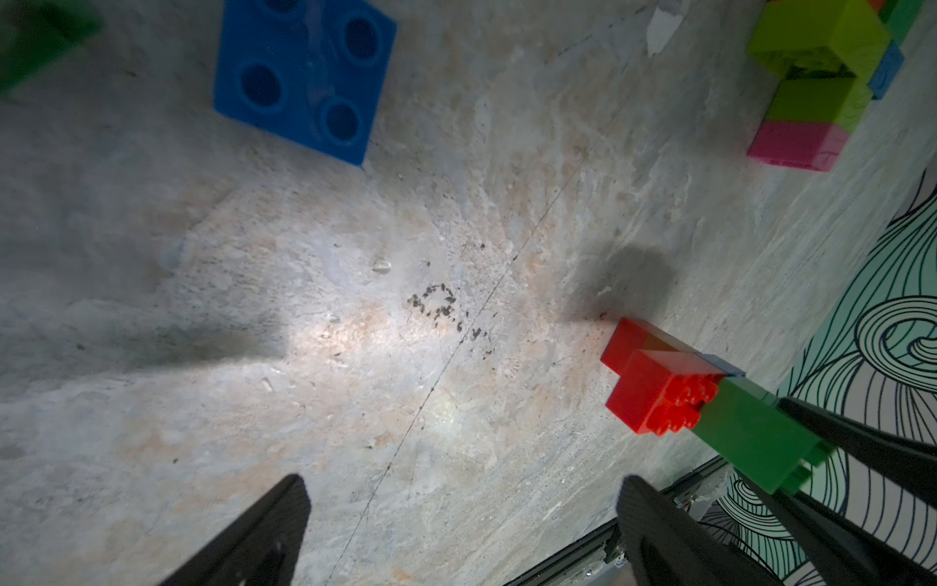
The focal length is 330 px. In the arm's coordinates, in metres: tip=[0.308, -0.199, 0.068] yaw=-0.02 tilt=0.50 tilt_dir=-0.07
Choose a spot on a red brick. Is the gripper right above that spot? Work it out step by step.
Red brick: pixel (654, 391)
Going straight down, the gripper lands at: (397, 364)
Offset right in the image ≈ 0.106 m
Offset up in the image ≈ -0.021 m
Image right, in the arm's axes = (cos(yaw), sin(yaw)) = (cos(-0.02), sin(-0.02)) = (1.000, -0.020)
Image up, in the arm's axes = (-sin(yaw), cos(yaw)) = (0.020, 1.000)
Move = offset right · image right + offset up · image up = 0.106 · (1.000, -0.020) + (-0.021) · (0.020, 1.000) = (0.106, -0.023) m
Target = tip + move = (0.308, -0.199) + (0.106, -0.023) = (0.414, -0.222) m
Distance to move = √(0.106² + (-0.023)²) = 0.108 m
Lined up (within 0.02 m)? 0.108 ≥ 0.02, so no
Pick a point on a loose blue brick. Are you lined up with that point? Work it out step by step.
Loose blue brick: pixel (304, 75)
Going straight down, the gripper lands at: (397, 364)
Offset right in the image ≈ -0.019 m
Offset up in the image ≈ 0.096 m
Image right, in the arm's axes = (cos(yaw), sin(yaw)) = (cos(-0.02), sin(-0.02)) = (1.000, -0.020)
Image up, in the arm's axes = (-sin(yaw), cos(yaw)) = (0.020, 1.000)
Move = offset right · image right + offset up · image up = -0.019 · (1.000, -0.020) + 0.096 · (0.020, 1.000) = (-0.017, 0.096) m
Target = tip + move = (0.308, -0.199) + (-0.017, 0.096) = (0.291, -0.103) m
Distance to move = √((-0.017)² + 0.096²) = 0.097 m
Lined up (within 0.02 m)? 0.097 ≥ 0.02, so no
